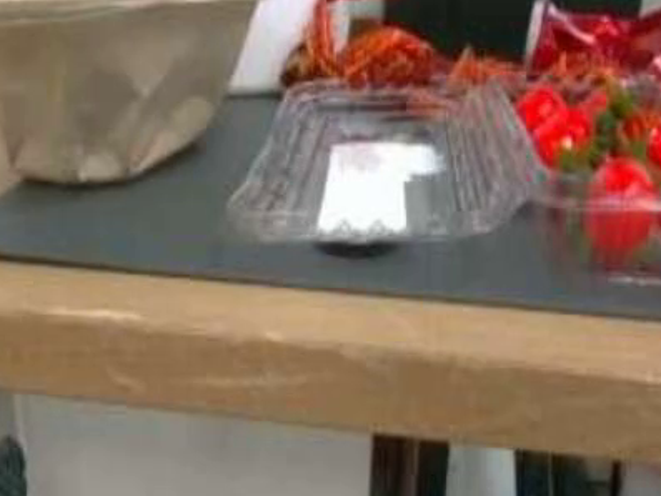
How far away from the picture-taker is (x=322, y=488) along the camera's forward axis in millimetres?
971

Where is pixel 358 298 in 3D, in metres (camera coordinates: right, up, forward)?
(0.009, -0.013, 0.265)

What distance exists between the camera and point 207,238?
0.301 metres

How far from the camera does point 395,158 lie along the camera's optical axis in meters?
0.379

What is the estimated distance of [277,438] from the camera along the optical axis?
962mm

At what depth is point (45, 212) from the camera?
0.317 m

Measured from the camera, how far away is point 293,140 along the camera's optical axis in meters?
0.396

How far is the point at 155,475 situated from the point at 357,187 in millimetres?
719

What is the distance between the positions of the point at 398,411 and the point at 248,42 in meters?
0.328

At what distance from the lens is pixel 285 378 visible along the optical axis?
9.38 inches

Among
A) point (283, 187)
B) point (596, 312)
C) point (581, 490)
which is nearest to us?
point (596, 312)

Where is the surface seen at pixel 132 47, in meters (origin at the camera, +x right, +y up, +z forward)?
(-0.077, 0.057, 0.318)

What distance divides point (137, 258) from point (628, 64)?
385mm

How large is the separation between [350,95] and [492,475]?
84.8 cm

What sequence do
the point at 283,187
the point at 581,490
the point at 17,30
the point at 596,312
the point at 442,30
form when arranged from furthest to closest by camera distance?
the point at 581,490, the point at 442,30, the point at 283,187, the point at 17,30, the point at 596,312

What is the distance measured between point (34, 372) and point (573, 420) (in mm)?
161

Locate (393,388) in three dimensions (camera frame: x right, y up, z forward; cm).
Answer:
(1.8, -3.1, 23.6)

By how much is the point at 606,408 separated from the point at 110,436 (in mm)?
837

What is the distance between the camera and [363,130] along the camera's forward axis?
41.6 centimetres

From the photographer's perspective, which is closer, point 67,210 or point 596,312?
point 596,312

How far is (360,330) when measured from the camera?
9.52 inches

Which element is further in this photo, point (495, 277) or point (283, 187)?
point (283, 187)
